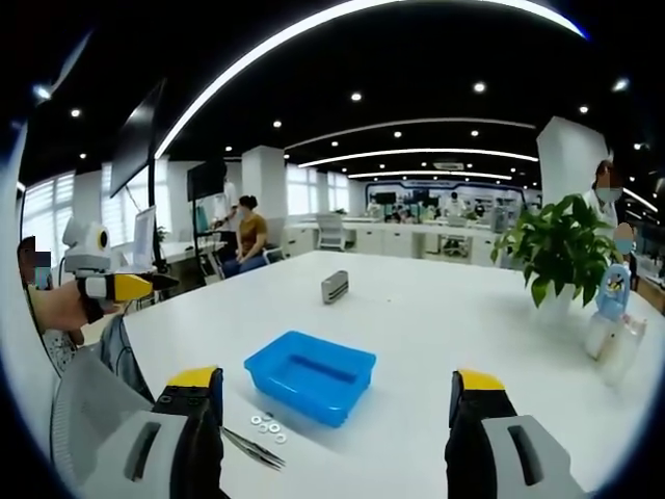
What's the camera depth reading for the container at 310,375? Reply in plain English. Depth: 32.7 cm.
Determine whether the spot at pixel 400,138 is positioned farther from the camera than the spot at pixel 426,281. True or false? True
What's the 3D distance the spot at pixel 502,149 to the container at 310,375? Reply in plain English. 517.8 cm
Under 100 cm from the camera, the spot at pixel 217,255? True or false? False
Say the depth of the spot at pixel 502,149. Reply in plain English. Estimated at 308.2 cm.
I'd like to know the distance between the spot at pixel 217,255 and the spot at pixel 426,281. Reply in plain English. Looks like 213.7 cm.
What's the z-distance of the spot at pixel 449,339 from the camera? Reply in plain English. Around 39.7 cm.
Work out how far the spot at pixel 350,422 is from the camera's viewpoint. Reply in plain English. It's roughly 23.5 cm from the lens.
